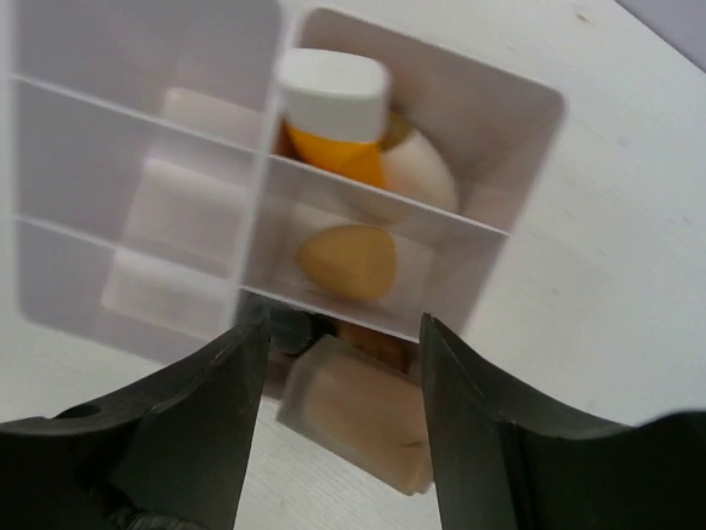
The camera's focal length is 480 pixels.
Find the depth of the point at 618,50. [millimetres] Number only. 292
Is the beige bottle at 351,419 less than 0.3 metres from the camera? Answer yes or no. Yes.
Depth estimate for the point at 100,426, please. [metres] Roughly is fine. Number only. 0.06
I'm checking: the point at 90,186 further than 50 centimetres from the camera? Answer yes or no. No.
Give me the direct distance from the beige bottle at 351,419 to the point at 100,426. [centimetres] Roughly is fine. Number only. 14
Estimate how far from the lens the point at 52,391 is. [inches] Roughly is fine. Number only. 11
